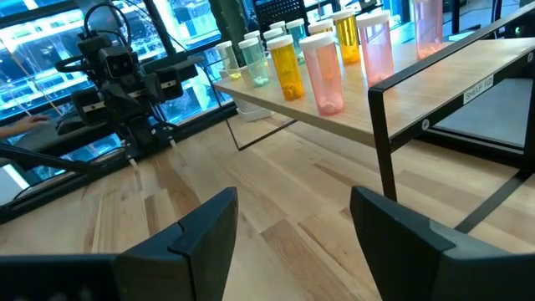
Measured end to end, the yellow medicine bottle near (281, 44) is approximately 0.063 m.
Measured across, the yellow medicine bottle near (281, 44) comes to 0.022 m.
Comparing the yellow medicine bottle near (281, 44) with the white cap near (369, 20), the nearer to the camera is the white cap.
